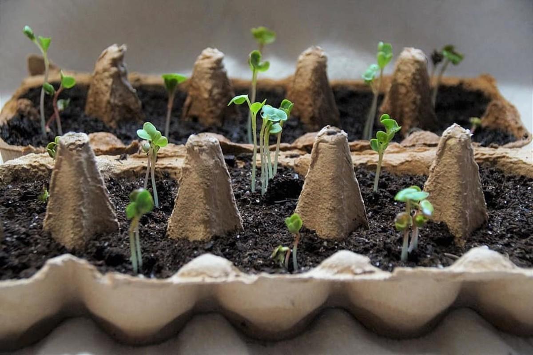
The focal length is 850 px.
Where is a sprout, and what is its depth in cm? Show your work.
Position in the image: (43, 51)
Edges: (29, 26), (45, 135)
Apparent size = sqrt((45 - 29)^2 + (135 - 26)^2) = 110 px
True size: about 4.8 cm
Distance = focal length * true size / apparent size = 850 * 4.8 / 110 = 37.1 cm
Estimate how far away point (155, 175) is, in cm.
33.3
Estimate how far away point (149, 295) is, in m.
0.27
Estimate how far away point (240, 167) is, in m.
0.35
